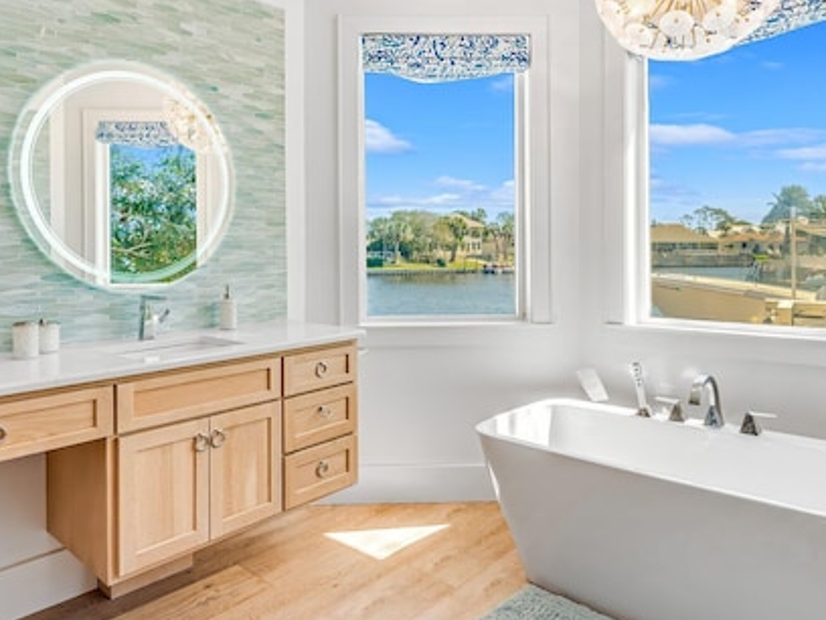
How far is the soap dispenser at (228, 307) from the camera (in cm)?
266.0
